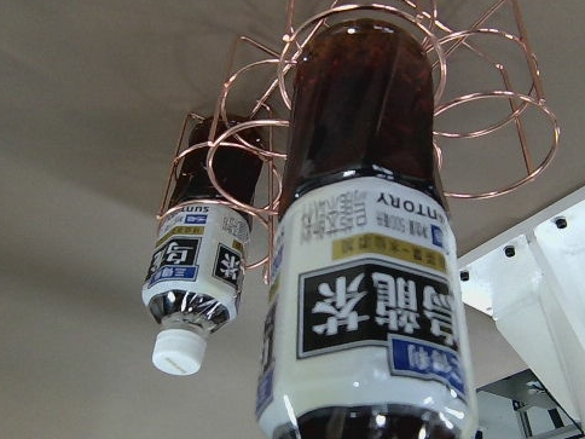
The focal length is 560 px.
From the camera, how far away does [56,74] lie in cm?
43.8

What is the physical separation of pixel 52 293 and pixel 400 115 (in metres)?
0.581

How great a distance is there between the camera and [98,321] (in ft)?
2.379

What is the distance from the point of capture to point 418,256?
0.550ft

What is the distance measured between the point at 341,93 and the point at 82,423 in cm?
97.6

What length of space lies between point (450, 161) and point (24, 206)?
0.408m

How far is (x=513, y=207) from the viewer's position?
55.8 cm

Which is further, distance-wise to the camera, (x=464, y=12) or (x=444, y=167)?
(x=444, y=167)

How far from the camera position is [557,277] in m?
0.548

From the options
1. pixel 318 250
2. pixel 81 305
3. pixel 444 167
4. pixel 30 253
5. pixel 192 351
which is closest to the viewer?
pixel 318 250

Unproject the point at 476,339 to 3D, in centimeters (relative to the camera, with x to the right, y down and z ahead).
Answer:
(25.9, 16.8, 77.1)

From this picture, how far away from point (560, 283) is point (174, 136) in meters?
0.395

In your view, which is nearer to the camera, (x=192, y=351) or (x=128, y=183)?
(x=192, y=351)

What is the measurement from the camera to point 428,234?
176 millimetres

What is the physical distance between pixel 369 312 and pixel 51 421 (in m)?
1.013

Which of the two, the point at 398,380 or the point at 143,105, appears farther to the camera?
the point at 143,105

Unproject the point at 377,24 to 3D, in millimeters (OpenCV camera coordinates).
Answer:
(36, -82, 237)

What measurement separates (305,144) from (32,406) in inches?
36.16

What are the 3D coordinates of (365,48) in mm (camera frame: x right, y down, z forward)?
(30, -69, 227)

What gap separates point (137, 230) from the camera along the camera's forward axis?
58.4 cm

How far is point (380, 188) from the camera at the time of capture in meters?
0.182

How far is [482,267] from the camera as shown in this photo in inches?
24.31

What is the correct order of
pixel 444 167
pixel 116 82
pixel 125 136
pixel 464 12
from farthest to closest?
1. pixel 444 167
2. pixel 125 136
3. pixel 116 82
4. pixel 464 12
